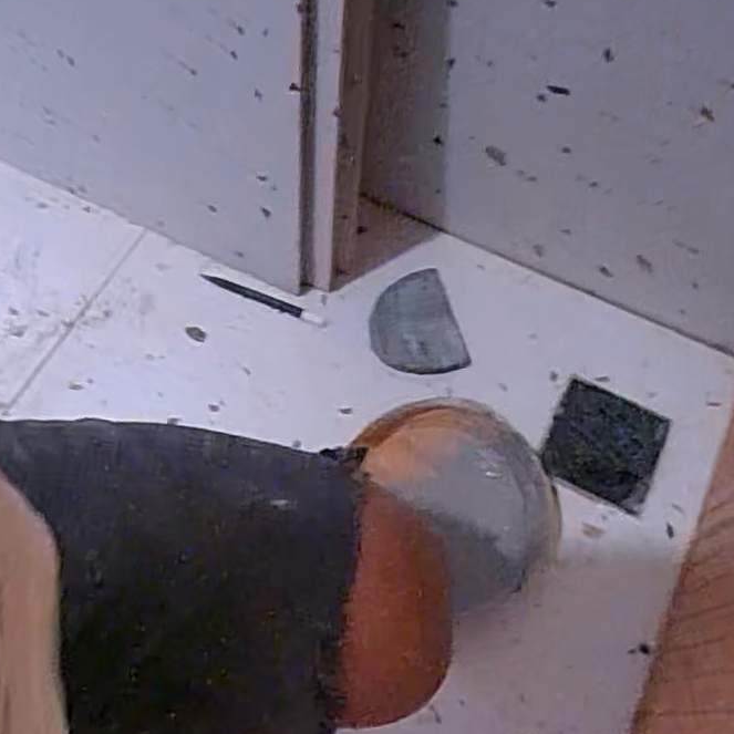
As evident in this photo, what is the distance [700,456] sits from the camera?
0.736 meters

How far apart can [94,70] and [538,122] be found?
1.441ft

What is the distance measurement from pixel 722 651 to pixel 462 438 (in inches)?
11.24

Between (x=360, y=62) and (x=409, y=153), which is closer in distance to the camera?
(x=360, y=62)

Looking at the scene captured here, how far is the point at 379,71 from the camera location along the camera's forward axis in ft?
2.147

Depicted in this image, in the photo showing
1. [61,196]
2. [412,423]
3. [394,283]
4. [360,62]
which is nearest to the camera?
[360,62]

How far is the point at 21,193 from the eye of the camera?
91.2 cm

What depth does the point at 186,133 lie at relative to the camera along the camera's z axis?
75.6cm

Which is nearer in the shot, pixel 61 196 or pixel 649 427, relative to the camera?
pixel 649 427

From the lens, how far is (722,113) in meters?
0.562

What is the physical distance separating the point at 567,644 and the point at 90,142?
0.697 m

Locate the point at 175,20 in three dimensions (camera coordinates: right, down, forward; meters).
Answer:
(-0.162, -0.293, 0.638)

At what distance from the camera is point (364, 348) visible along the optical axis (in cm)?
78.2

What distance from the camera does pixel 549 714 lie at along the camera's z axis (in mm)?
635

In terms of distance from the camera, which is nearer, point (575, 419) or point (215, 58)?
point (215, 58)

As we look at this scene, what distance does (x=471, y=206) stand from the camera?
80.7 centimetres

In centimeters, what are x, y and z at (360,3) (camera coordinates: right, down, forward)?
(-0.5, -26.9, 55.7)

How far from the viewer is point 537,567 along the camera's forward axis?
67.2 centimetres

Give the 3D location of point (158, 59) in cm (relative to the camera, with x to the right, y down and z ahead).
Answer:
(-18.9, -28.0, 68.7)

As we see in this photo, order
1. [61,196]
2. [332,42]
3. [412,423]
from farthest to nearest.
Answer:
1. [61,196]
2. [412,423]
3. [332,42]

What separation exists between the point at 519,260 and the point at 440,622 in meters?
0.539

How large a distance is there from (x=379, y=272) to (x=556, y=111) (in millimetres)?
260

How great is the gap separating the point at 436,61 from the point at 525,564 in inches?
17.71
